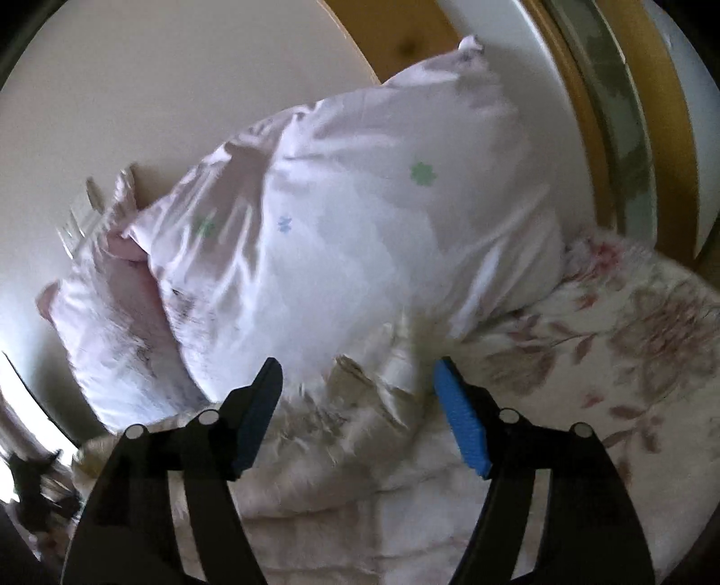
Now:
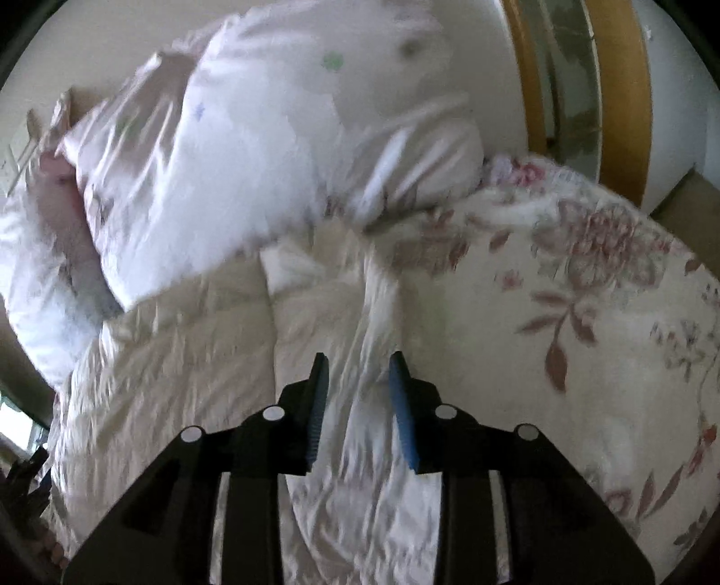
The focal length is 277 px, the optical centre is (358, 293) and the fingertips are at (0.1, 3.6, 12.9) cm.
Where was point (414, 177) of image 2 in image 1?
[508, 289]
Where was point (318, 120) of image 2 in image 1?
[416, 244]
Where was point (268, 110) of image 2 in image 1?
[362, 231]
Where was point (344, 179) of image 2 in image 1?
[443, 303]
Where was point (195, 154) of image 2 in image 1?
[286, 271]
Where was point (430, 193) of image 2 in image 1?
[520, 299]
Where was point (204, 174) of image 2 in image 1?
[298, 294]
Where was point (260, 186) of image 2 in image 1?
[360, 312]
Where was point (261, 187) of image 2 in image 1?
[361, 313]
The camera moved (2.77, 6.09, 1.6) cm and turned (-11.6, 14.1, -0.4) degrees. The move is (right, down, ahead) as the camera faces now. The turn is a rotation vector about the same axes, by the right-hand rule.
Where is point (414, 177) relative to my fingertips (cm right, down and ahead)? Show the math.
Same point in image 1: (508, 289)
Lens distortion: too large to triangulate
Depth by eye ≈ 25.8 cm
Right of the camera ≈ 5.7 cm
Down from the camera ≈ -11.7 cm
From the fingertips = (right, down, depth) − fingertips = (5.7, -11.7, 25.8) − (0.1, 3.6, 12.9) = (5.6, -15.3, 12.9) cm
Between the fingers? no
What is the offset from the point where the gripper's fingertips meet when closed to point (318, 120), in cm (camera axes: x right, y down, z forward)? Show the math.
Same point in image 1: (416, 244)
Lens distortion: too large to triangulate
Depth by eye ≈ 19.9 cm
Right of the camera ≈ -3.3 cm
Down from the camera ≈ -14.6 cm
From the fingertips = (right, down, depth) − fingertips = (-3.3, -14.6, 19.9) − (0.1, 3.6, 12.9) = (-3.4, -18.2, 7.0) cm
Between the fingers? no
